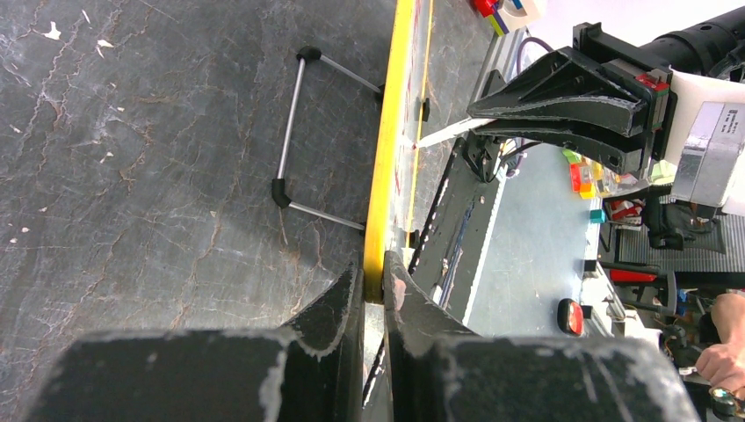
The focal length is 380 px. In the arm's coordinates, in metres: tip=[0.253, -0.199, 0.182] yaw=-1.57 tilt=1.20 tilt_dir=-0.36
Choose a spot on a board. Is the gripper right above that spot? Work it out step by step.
Board: at (396, 154)
Going straight down, the gripper lands at: (213, 269)
Error right in the image ~ -0.009 m (measured parallel to the ground, though from here the point appears right of the landing spot)
Error up in the image ~ 0.036 m
Image right, in the arm's axes = (cos(yaw), sin(yaw)) = (cos(-1.57), sin(-1.57)) = (0.001, -1.000)
Image up, in the arm's axes = (-sin(yaw), cos(yaw)) = (1.000, 0.001)
Move = error right * image right + error up * image up = -0.009 * (0.001, -1.000) + 0.036 * (1.000, 0.001) = (0.036, 0.009) m
Target = tip + move = (0.253, -0.199) + (0.036, 0.009) = (0.289, -0.190) m
Length of the move = sqrt(0.036**2 + 0.009**2) = 0.037 m
Lined up (within 0.02 m)? 0.037 >= 0.02, so no
